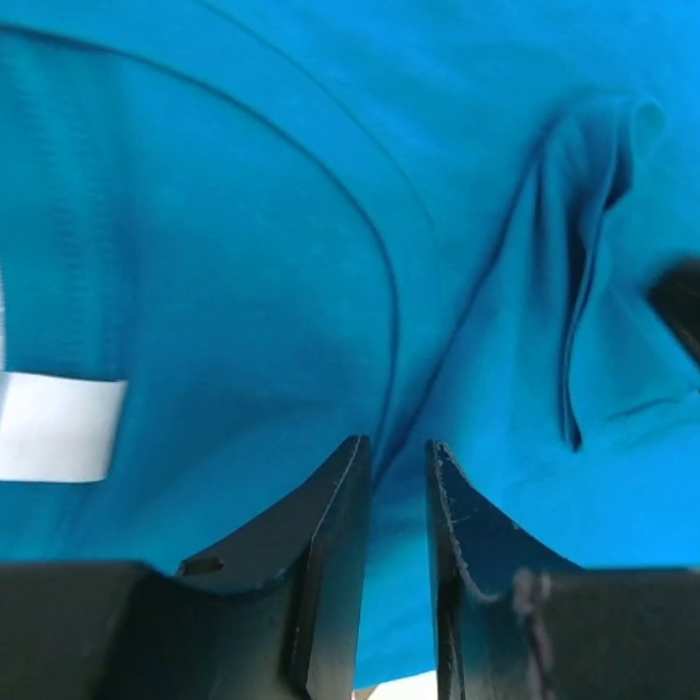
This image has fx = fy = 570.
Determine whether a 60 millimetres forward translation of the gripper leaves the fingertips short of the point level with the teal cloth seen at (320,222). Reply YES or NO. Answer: NO
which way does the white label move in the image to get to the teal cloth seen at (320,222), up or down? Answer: up
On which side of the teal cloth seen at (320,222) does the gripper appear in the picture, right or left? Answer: right
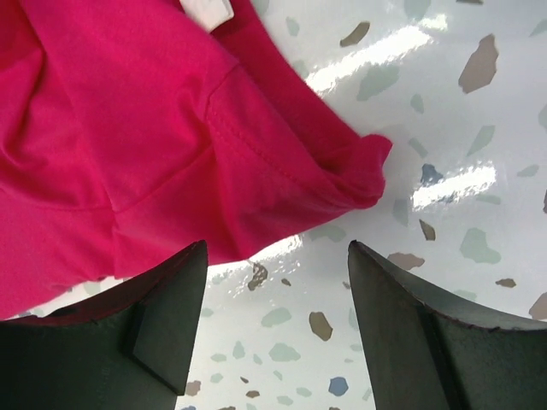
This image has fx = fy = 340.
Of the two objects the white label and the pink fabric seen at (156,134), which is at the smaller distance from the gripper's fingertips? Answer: pink fabric
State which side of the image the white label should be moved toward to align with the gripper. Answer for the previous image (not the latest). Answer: right
